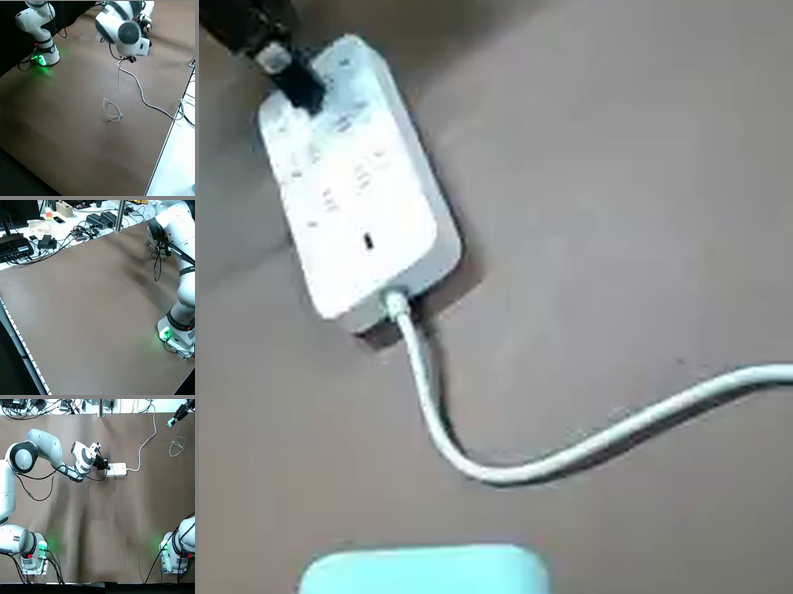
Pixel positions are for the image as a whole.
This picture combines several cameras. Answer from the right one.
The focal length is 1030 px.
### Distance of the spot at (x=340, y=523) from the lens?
55.2 cm.

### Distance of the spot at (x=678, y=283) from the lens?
49.9 cm.

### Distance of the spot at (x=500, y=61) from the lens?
60.7 cm.

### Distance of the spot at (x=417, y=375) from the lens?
54.5 cm.

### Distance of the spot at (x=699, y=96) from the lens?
53.0 cm.

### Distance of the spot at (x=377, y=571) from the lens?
15.3 cm.

